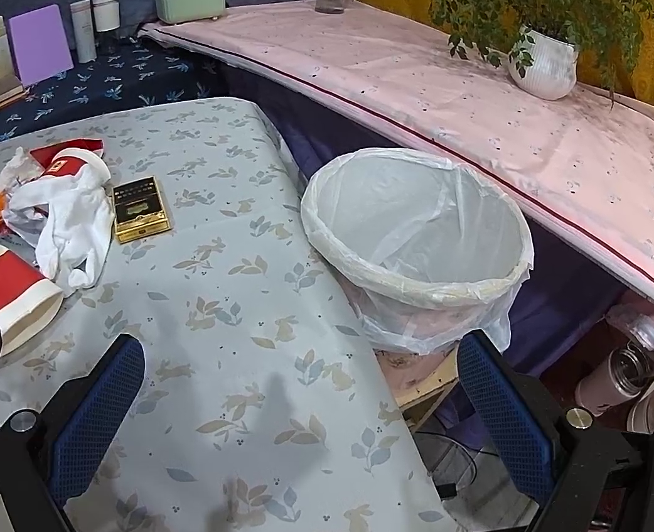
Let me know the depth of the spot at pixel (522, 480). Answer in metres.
0.070 m.

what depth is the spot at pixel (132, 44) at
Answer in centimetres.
94.3 cm.

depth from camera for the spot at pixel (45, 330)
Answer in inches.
10.5 in.

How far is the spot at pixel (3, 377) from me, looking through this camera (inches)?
8.9 in.

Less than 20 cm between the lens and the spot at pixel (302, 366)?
No.

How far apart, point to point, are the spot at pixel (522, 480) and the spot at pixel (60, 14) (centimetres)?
128.0 cm.

